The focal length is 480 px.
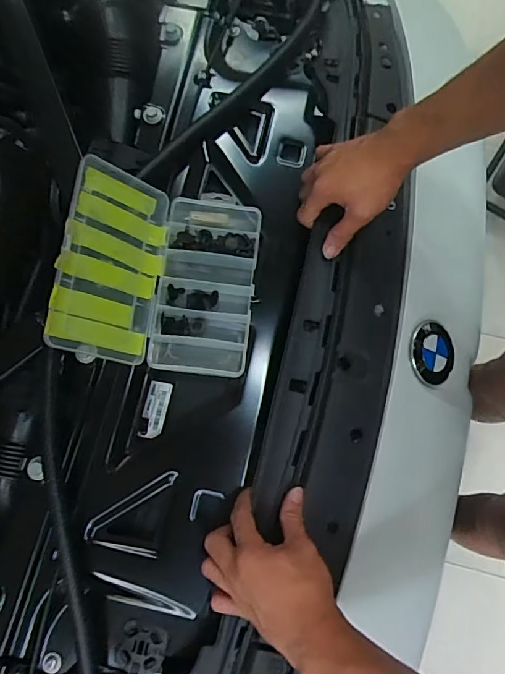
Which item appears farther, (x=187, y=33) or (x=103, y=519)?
(x=187, y=33)

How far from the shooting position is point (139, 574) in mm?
482

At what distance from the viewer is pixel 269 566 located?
41.3 centimetres

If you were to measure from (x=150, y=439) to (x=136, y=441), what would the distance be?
0.02 meters

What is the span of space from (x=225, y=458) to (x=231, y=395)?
0.07 metres

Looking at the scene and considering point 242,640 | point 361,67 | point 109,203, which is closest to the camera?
point 242,640

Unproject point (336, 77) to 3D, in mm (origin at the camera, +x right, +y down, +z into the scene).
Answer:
(106, -326, 605)

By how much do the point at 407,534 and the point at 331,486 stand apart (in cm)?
8.8

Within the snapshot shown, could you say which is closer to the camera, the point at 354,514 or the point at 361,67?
the point at 354,514

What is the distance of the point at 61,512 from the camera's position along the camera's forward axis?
0.48m

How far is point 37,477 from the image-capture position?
48.4 cm

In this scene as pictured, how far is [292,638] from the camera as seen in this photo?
38.1cm

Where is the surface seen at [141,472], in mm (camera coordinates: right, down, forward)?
(-117, 143, 507)

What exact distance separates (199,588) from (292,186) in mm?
475

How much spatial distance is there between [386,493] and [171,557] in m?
0.23

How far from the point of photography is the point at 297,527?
1.462 feet

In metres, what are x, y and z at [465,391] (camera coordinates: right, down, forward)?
(0.248, 0.063, 0.559)

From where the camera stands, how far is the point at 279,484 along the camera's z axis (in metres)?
0.49

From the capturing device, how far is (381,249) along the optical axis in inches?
21.53

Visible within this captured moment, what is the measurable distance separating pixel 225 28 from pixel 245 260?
35.2 cm

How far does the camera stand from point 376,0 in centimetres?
64.0

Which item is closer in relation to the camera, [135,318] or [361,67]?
[135,318]

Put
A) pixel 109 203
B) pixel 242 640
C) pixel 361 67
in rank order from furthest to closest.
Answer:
pixel 361 67
pixel 109 203
pixel 242 640
